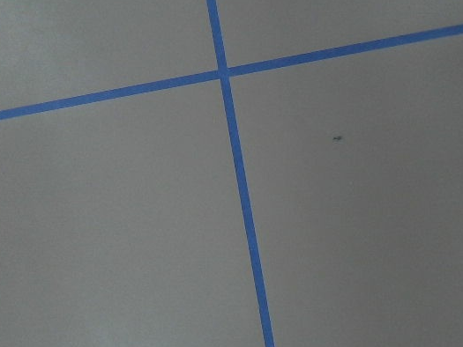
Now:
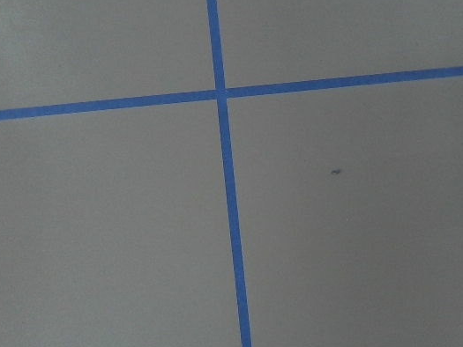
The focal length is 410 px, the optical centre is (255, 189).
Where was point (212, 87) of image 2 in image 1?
[215, 68]
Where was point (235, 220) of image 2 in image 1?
[244, 191]
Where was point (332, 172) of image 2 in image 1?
[334, 139]
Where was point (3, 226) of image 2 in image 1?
[38, 210]
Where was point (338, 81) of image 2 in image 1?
[334, 51]
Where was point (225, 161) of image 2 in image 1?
[231, 136]
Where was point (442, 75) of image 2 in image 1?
[436, 36]
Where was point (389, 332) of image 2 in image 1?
[398, 288]
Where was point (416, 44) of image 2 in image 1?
[409, 8]
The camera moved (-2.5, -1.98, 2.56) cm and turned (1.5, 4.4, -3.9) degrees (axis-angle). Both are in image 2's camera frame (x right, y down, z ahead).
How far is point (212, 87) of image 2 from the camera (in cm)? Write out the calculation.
Same point in image 1: (215, 68)
Lens distortion: small
Without the rotation = (215, 68) rotated by (-1.5, -4.4, 3.9) degrees = (191, 75)
Parallax in x = 191 - 212 = -21 px
Pixels from centre = 191 - 255 = -64 px
Depth = (focal length * move right - pixels from centre * move ahead) / parallax = (410 * (-2.5) - (-64) * 2.56) / (-21) = (-1025 - (-163.84)) / (-21) = -861.16 / (-21) = 41.0 cm
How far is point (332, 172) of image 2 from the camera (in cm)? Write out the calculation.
Same point in image 1: (334, 139)
Lens distortion: small
Without the rotation = (334, 139) rotated by (-1.5, -4.4, 3.9) degrees = (304, 155)
Parallax in x = 304 - 332 = -28 px
Pixels from centre = 304 - 255 = 49 px
Depth = (focal length * move right - pixels from centre * move ahead) / parallax = (410 * (-2.5) - 49 * 2.56) / (-28) = (-1025 - 125.44) / (-28) = -1150.44 / (-28) = 41.1 cm
